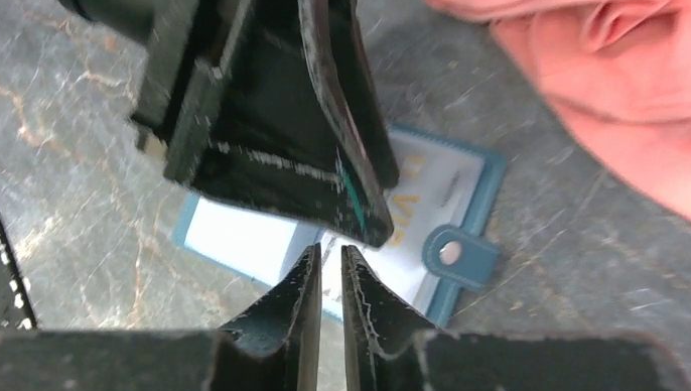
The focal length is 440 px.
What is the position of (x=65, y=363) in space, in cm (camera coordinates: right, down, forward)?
(-2.1, 1.2, 3.1)

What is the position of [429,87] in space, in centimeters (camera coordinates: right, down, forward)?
(4.3, -5.5, 22.4)

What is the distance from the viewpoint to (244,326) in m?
0.079

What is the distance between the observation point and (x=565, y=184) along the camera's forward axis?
0.200 m

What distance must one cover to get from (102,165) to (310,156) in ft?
0.627

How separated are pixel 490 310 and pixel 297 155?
11.8 cm

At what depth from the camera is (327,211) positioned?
0.166 m

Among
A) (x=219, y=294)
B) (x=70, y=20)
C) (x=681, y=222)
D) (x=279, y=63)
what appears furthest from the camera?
(x=70, y=20)

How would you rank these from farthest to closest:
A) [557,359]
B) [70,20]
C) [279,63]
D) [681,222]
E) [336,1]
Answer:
[70,20]
[681,222]
[336,1]
[279,63]
[557,359]

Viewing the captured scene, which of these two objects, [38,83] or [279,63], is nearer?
[279,63]

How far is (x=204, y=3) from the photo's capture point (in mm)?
120

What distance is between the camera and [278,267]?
230 mm

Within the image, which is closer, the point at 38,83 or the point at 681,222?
the point at 681,222

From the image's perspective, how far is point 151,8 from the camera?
13.1cm

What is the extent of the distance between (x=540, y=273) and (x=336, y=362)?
0.349 ft

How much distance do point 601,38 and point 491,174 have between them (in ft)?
0.233

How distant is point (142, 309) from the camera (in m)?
0.254

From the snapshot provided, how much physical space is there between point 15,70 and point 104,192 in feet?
0.432

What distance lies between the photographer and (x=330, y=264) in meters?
0.216

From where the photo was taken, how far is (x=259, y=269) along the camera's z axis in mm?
235

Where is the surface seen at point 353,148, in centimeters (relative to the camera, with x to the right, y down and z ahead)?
(0.3, -1.6, 14.7)

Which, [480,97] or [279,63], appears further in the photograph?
[480,97]

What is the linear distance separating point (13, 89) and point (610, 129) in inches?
14.93
